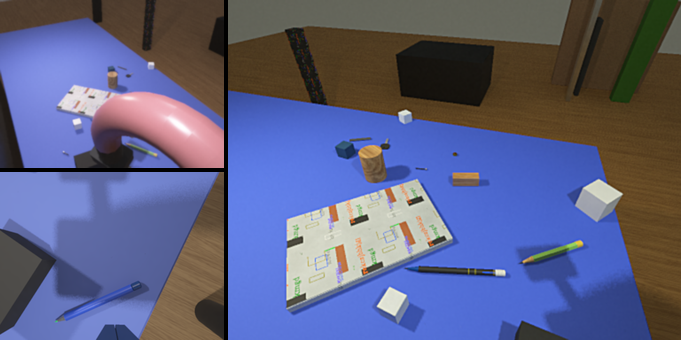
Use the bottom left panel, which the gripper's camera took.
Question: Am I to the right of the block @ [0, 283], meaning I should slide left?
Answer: Yes.

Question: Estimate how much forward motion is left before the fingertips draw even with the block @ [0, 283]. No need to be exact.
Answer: 0.07 m.

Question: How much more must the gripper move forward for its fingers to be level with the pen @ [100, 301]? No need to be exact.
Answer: 0.09 m.

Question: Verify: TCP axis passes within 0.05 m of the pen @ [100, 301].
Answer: Yes.

